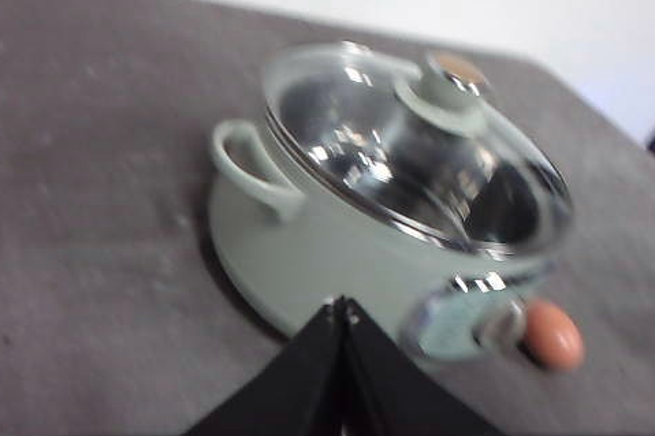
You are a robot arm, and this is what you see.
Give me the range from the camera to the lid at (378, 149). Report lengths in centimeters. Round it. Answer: 50 centimeters
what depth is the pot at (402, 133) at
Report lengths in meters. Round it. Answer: 0.44 meters
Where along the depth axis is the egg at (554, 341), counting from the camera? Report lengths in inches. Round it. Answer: 20 inches
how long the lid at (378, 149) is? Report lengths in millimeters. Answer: 238 millimeters
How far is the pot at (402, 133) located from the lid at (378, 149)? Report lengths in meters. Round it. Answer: 0.06 meters
